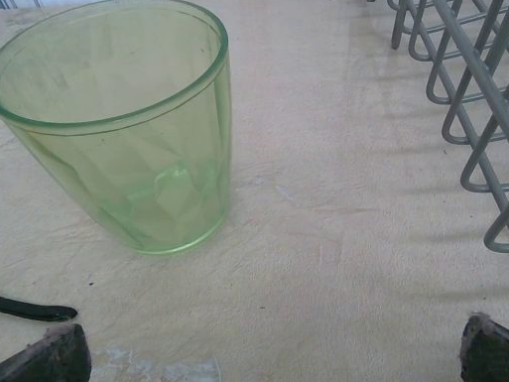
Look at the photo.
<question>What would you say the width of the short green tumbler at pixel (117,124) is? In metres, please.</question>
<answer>0.073 metres</answer>
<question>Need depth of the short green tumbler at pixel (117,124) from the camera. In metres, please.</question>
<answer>0.111 metres</answer>
